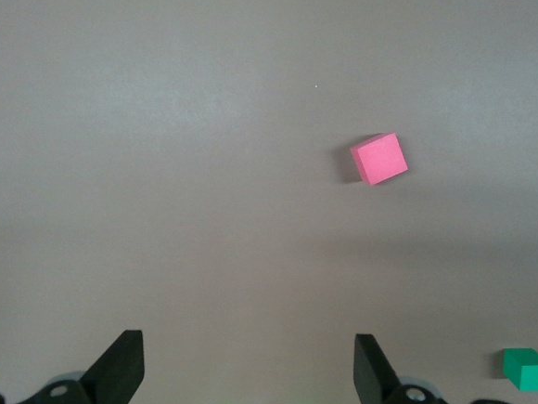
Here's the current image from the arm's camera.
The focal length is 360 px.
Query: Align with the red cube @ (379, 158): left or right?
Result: My answer: right.
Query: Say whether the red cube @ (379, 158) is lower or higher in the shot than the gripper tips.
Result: The red cube @ (379, 158) is higher in the shot.
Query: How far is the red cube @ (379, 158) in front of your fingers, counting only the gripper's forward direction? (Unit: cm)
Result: Something like 37.8 centimeters.
